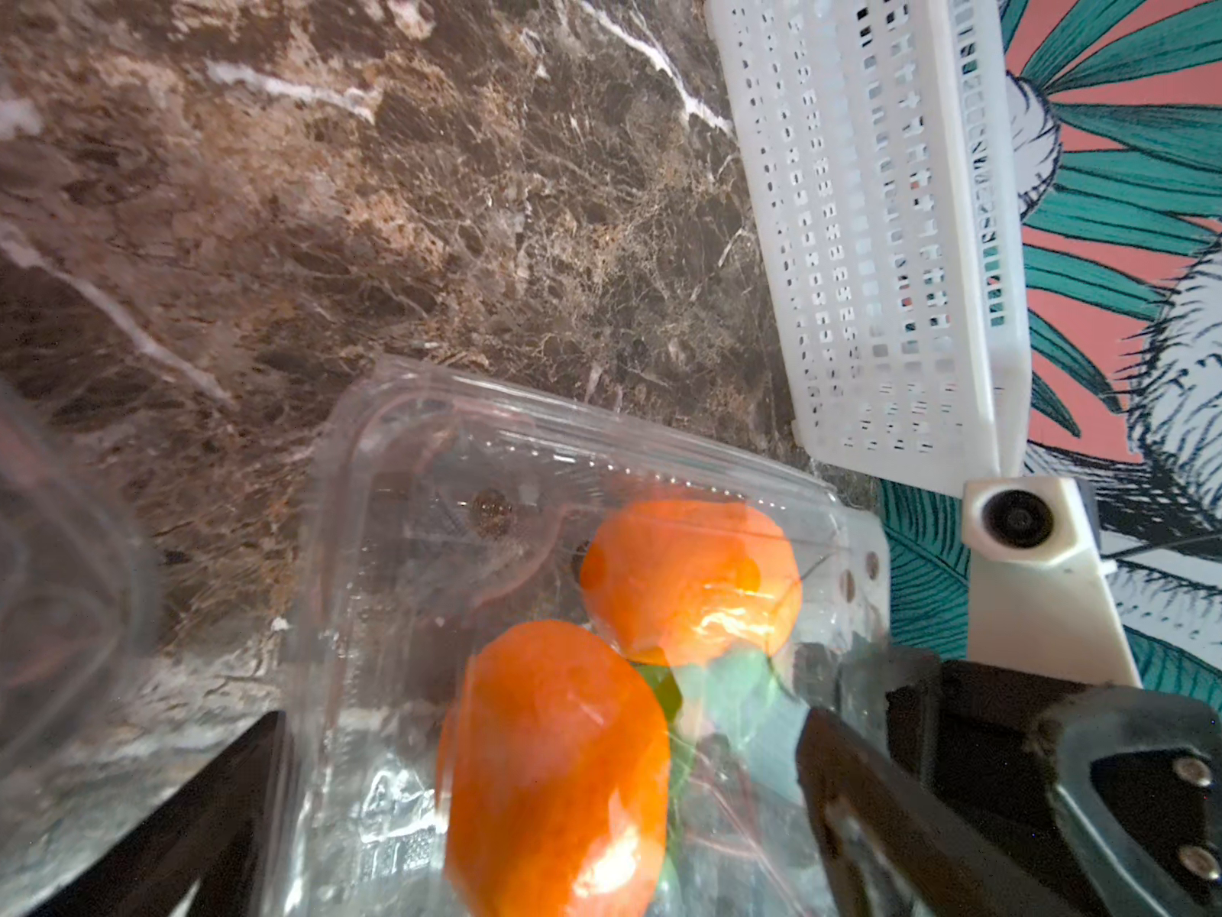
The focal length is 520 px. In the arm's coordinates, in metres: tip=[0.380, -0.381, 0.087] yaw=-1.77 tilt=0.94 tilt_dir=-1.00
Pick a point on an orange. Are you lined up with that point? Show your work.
Orange: at (542, 854)
Spot straight below the gripper: (375, 663)
Offset right in the picture ≈ 0.003 m
Offset up in the picture ≈ -0.022 m
Picture right, in the arm's axes = (cos(yaw), sin(yaw)) = (cos(-1.77), sin(-1.77)) = (-0.198, -0.980)
Picture up, in the arm's axes = (-sin(yaw), cos(yaw)) = (0.980, -0.198)
Move = offset right · picture right + offset up · picture up = 0.003 · (-0.198, -0.980) + (-0.022) · (0.980, -0.198) = (-0.022, 0.001) m
New position = tip + move = (0.380, -0.381) + (-0.022, 0.001) = (0.358, -0.380) m
Length of the move = √((-0.022)² + 0.001²) = 0.022 m
Lined up (within 0.02 m)? 0.022 ≥ 0.02, so no
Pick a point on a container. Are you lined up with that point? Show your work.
Container: at (476, 479)
Spot straight below the gripper: (375, 663)
Offset right in the picture ≈ 0.032 m
Offset up in the picture ≈ 0.048 m
Picture right, in the arm's axes = (cos(yaw), sin(yaw)) = (cos(-1.77), sin(-1.77)) = (-0.198, -0.980)
Picture up, in the arm's axes = (-sin(yaw), cos(yaw)) = (0.980, -0.198)
Move = offset right · picture right + offset up · picture up = 0.032 · (-0.198, -0.980) + 0.048 · (0.980, -0.198) = (0.041, -0.041) m
New position = tip + move = (0.380, -0.381) + (0.041, -0.041) = (0.421, -0.422) m
Length of the move = √(0.041² + (-0.041)²) = 0.058 m
Lined up (within 0.02 m)? 0.058 ≥ 0.02, so no
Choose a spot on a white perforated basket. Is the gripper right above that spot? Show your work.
White perforated basket: at (868, 100)
Spot straight below the gripper: (375, 663)
Offset right in the picture ≈ 0.191 m
Offset up in the picture ≈ 0.216 m
Picture right, in the arm's axes = (cos(yaw), sin(yaw)) = (cos(-1.77), sin(-1.77)) = (-0.198, -0.980)
Picture up, in the arm's axes = (-sin(yaw), cos(yaw)) = (0.980, -0.198)
Move = offset right · picture right + offset up · picture up = 0.191 · (-0.198, -0.980) + 0.216 · (0.980, -0.198) = (0.174, -0.230) m
New position = tip + move = (0.380, -0.381) + (0.174, -0.230) = (0.554, -0.611) m
Length of the move = √(0.174² + (-0.230)²) = 0.288 m
Lined up (within 0.02 m)? 0.288 ≥ 0.02, so no
